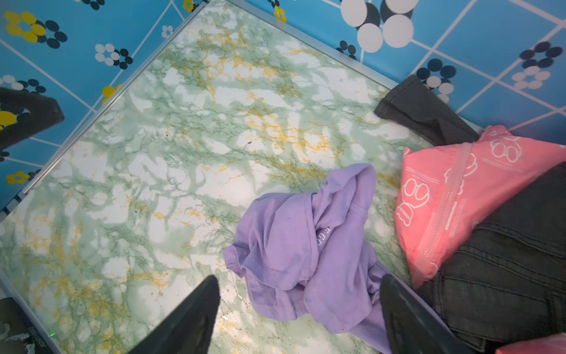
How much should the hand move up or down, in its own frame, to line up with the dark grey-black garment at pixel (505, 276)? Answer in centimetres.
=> down: 12.9
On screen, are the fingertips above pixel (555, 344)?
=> yes
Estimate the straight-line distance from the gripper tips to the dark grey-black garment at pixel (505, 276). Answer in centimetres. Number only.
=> 30.1
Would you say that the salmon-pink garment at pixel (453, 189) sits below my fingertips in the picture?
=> no
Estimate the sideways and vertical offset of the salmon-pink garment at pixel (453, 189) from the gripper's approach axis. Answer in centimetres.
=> right: 23.5, then down: 6.8
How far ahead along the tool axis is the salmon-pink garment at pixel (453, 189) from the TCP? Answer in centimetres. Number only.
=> 18.8
